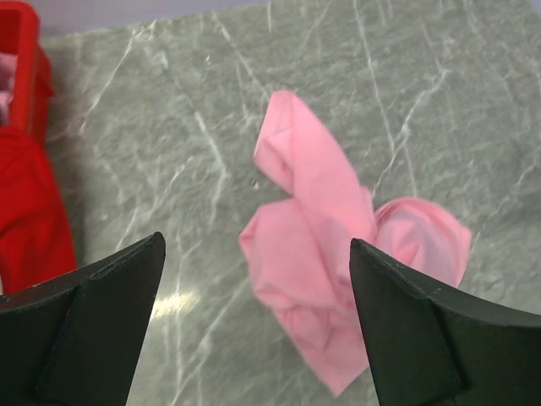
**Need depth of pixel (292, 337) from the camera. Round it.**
35 centimeters or so.

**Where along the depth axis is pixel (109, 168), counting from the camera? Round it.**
39 centimeters from the camera.

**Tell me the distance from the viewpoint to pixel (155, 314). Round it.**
Approximately 35 centimeters.

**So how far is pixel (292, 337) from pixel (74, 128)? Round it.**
Somewhere around 36 centimeters.

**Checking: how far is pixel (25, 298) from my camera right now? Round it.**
Maybe 8 centimeters.

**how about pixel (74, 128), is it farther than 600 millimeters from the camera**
no

